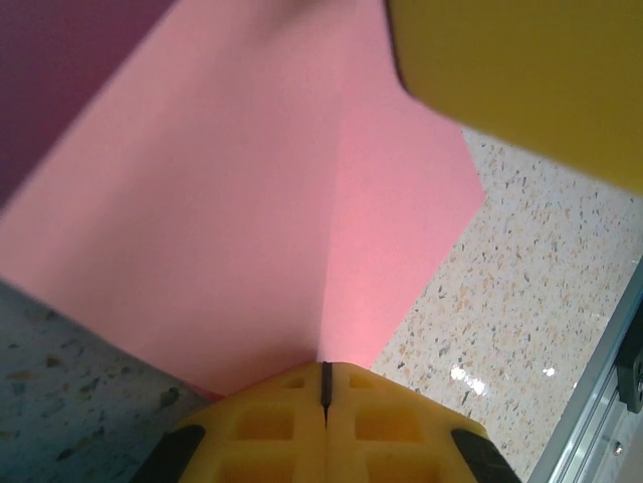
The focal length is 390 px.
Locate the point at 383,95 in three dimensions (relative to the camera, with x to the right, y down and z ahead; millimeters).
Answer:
(15, -35, 94)

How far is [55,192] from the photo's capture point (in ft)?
0.184

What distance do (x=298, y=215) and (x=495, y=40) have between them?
5.9 centimetres

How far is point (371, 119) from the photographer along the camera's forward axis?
0.093m

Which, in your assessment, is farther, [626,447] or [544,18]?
[626,447]

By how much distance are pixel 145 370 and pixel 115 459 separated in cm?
1.6

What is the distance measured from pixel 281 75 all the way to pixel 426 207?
0.056 m

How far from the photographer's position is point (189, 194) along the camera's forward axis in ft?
0.223

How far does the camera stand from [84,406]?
6.4 cm

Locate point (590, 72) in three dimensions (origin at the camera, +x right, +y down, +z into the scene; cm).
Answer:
(1.8, -1.1, 2.6)

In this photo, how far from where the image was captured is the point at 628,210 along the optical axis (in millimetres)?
230

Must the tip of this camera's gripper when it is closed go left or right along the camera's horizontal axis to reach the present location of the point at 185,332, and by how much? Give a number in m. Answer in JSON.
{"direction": "left", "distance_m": 0.026}

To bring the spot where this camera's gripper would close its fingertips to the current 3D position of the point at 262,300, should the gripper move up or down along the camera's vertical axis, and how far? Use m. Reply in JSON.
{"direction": "up", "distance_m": 0.022}

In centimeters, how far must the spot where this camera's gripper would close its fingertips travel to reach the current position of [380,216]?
4.3

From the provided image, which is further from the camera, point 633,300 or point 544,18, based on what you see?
point 633,300

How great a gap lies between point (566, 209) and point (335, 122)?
0.451 feet

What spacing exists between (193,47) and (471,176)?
9.1cm

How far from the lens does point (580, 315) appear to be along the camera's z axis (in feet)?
0.680

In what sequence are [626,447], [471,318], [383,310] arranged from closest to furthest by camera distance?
[383,310]
[471,318]
[626,447]

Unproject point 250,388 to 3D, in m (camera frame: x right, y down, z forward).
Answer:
(-0.014, 0.029, 0.077)

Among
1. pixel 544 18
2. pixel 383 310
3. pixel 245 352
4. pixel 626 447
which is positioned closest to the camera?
pixel 544 18

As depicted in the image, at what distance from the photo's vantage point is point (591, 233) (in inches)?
7.81

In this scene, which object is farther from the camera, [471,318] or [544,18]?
[471,318]

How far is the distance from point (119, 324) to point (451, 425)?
0.057m

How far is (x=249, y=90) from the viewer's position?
0.072 m

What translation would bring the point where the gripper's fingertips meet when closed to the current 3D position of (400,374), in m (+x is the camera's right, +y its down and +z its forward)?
(0.022, 0.006, 0.023)

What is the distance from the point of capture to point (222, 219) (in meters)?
0.073
